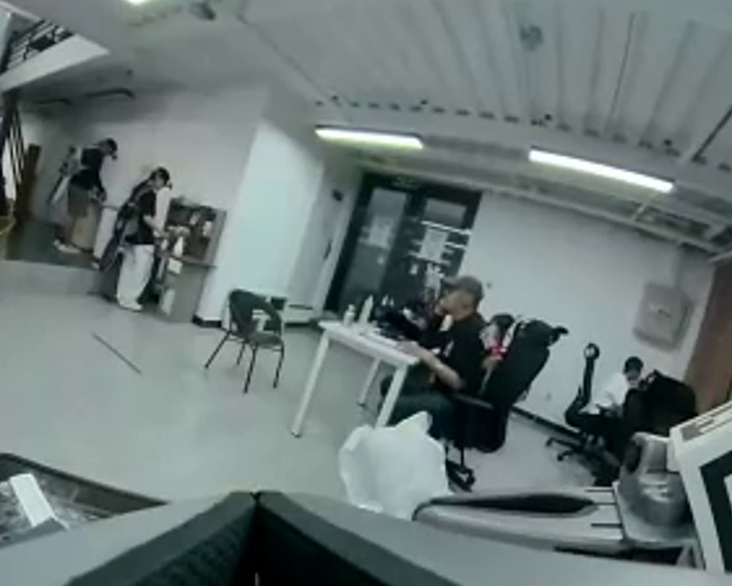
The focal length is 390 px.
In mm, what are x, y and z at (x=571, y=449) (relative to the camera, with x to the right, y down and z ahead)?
(2246, 1606, 4040)

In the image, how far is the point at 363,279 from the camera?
5520mm

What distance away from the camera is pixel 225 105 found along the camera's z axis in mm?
4073

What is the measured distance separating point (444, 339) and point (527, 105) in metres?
2.296

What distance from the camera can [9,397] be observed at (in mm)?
1414

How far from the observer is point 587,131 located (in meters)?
3.432

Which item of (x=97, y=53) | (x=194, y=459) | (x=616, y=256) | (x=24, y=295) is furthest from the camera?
(x=616, y=256)

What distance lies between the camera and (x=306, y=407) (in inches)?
94.40

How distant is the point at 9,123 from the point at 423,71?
268.14 inches

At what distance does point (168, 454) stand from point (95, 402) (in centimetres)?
57.2

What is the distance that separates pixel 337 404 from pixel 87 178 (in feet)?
13.894

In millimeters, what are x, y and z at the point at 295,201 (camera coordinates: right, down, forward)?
(-836, -1136, 4759)

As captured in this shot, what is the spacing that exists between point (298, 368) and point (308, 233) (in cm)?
202.7

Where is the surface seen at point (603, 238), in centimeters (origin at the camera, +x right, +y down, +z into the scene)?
(299.8, -67.7, 489.1)

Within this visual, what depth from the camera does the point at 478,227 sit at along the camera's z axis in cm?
532.0

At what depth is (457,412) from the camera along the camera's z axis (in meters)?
2.275

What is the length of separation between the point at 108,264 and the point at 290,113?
2691 millimetres

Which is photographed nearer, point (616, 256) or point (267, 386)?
point (267, 386)

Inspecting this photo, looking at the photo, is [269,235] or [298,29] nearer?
[298,29]

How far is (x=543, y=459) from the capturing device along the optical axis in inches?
147.49

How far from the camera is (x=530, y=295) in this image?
5.110 m

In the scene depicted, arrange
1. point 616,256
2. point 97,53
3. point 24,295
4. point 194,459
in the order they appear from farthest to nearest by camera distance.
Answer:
point 616,256
point 97,53
point 24,295
point 194,459
